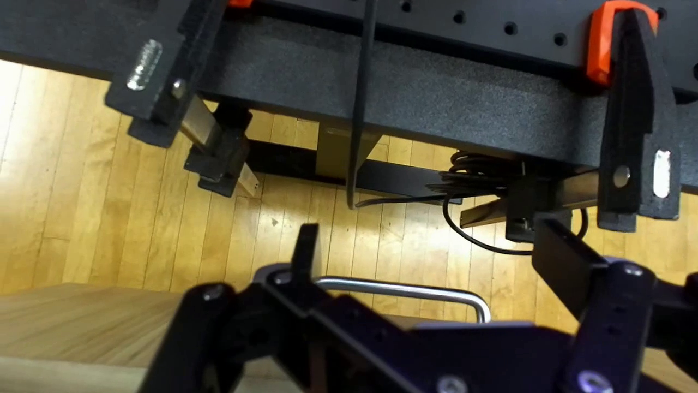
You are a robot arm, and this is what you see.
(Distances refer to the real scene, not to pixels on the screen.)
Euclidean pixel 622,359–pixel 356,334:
2.0 inches
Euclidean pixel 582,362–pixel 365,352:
1.6 inches
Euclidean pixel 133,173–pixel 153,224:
4.7 inches
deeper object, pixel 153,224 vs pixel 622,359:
pixel 153,224
